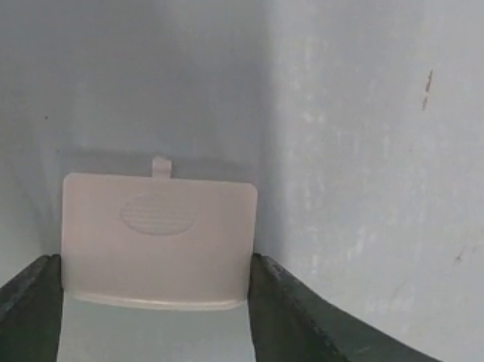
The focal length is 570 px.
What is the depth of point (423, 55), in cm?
13.5
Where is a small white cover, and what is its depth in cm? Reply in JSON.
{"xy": [157, 243], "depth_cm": 14.6}
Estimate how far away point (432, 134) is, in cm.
14.1
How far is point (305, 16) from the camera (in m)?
0.134
